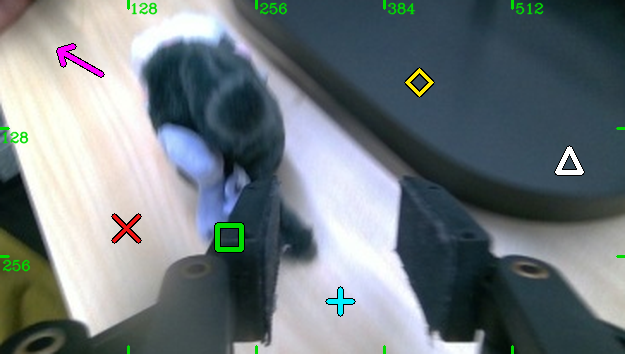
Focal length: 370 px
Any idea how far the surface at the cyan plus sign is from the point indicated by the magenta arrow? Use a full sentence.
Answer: The straight-line distance between the surface at the cyan plus sign and the point indicated by the magenta arrow is 25.8 cm.
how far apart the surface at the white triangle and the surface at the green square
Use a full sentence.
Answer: The distance from the surface at the white triangle to the surface at the green square is 15.7 cm.
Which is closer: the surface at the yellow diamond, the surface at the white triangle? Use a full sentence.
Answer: Comparing the surface at the yellow diamond with the surface at the white triangle, the nearer to the camera is the surface at the white triangle.
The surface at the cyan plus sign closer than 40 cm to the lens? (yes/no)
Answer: yes
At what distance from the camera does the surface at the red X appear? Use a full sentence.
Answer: The surface at the red X appears at a camera distance of 18.4 cm.
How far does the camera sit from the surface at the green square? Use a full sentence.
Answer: Along the camera's viewing axis, the surface at the green square is 7.1 cm out.
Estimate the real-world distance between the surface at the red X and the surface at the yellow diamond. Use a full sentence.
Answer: A string stretched from the surface at the red X to the surface at the yellow diamond would measure 16.7 cm.
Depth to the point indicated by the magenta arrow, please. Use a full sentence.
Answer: In this image, the depth of the point indicated by the magenta arrow is roughly 25.9 cm.
